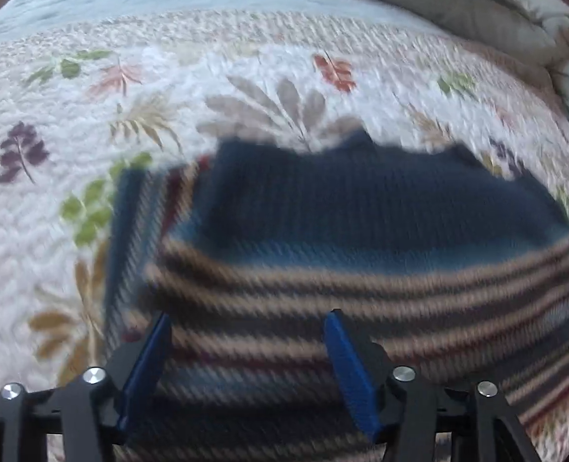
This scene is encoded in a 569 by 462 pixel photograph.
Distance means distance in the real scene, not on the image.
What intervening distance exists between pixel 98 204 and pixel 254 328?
15.3cm

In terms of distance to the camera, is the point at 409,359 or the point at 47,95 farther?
the point at 47,95

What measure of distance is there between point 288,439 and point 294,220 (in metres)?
0.136

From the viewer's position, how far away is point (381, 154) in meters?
0.258

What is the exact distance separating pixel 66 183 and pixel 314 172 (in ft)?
0.674

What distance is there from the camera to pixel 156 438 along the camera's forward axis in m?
0.128

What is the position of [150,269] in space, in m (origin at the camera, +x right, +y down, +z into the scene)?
(-0.080, 0.023, 0.169)

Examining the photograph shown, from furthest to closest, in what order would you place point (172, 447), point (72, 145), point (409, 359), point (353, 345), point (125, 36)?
point (125, 36), point (72, 145), point (409, 359), point (172, 447), point (353, 345)

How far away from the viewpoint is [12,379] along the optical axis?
12.6cm

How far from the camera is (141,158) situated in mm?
232

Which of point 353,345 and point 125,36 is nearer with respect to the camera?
point 353,345

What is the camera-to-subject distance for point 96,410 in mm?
57

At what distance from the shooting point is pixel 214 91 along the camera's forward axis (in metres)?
0.291

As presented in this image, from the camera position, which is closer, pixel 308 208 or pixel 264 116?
pixel 308 208

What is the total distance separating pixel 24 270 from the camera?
16.5 cm

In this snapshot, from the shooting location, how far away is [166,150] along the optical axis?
0.786 ft

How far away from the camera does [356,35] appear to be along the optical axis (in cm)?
42.8

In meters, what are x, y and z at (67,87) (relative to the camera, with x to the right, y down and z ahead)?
(-0.256, -0.179, 0.271)

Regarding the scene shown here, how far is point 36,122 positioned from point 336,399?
37.7cm

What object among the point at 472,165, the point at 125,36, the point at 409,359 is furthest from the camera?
the point at 125,36

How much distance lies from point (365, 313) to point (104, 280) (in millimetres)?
174

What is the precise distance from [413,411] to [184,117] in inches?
11.09

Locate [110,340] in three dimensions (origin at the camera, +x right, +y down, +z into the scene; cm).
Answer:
(-10.0, 6.5, 15.0)
